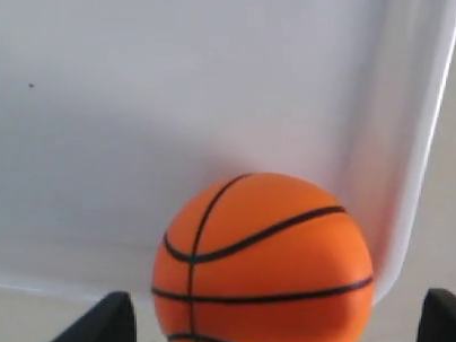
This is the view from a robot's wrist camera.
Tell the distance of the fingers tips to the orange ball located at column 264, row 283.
1.2 centimetres

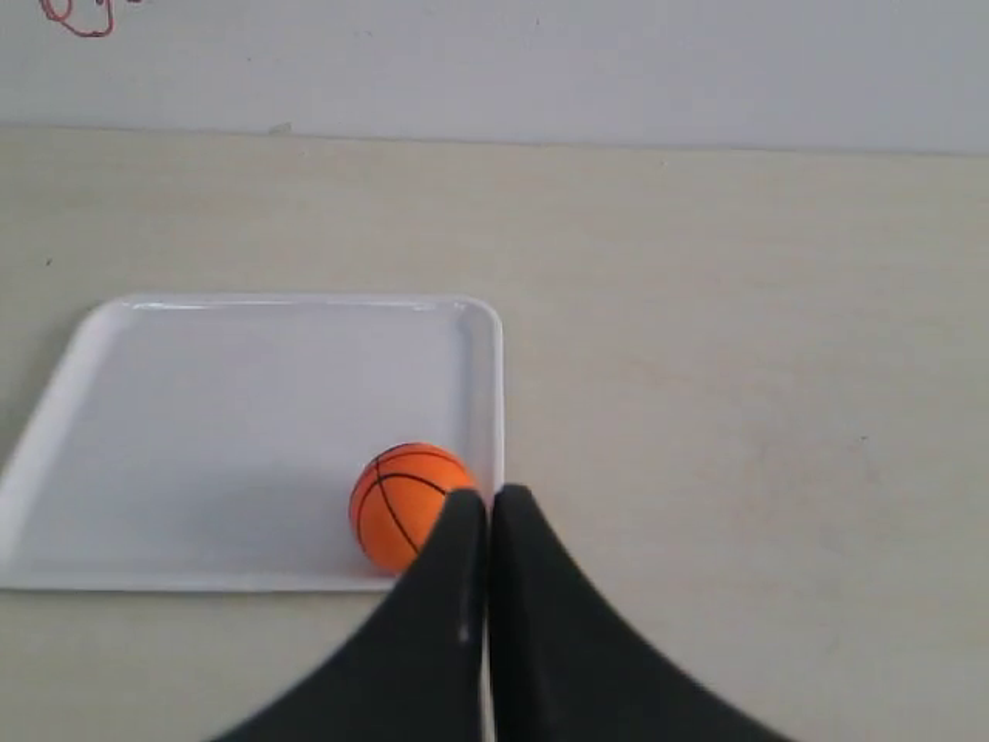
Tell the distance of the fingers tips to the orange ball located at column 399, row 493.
22.3 centimetres

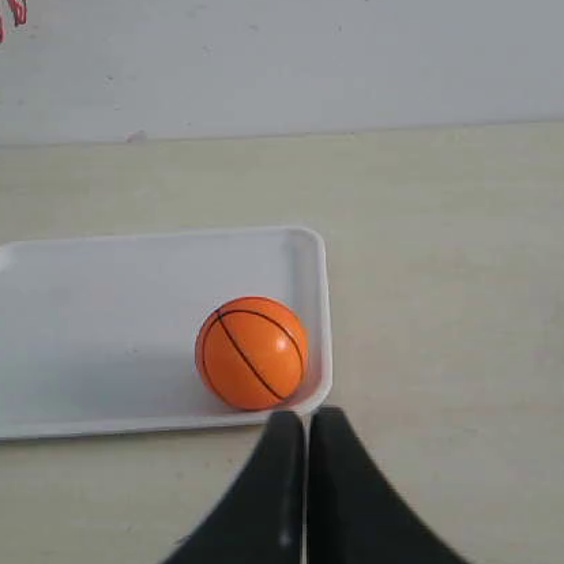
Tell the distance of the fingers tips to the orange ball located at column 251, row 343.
21.5 centimetres

